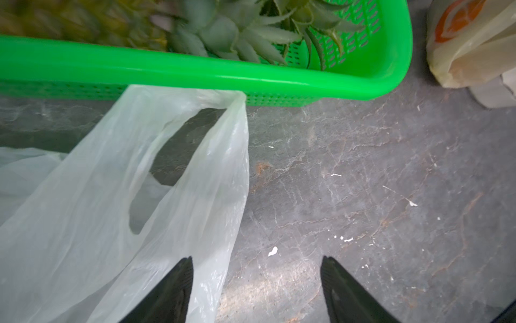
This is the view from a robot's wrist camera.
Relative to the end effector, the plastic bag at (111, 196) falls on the left.
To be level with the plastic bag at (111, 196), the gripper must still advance 34 mm.
